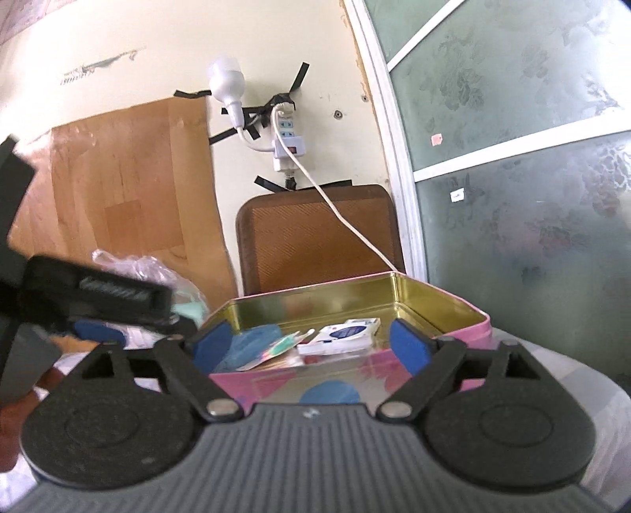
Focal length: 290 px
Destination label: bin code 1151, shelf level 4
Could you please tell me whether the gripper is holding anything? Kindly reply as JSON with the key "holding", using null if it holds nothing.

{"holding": null}

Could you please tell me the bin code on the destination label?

The bin code on the label is 1151.

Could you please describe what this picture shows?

A black gripper with blue pads is in front of an open pink tin with a gold interior holding a few small items, with a brown chair back, a taped-up power strip and frosted glass panels behind it.

Estimate the real-world distance between the box at (469, 332) and the spot at pixel (435, 193).

Around 42 cm, point to point.

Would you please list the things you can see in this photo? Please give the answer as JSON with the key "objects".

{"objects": ["black gripper with blue pads", "pink tin with a gold interior", "small white packet", "white light bulb", "power strip", "white cable", "brown chair back", "brown cardboard", "clear plastic bag", "frosted glass panels with white frames", "black tape"]}

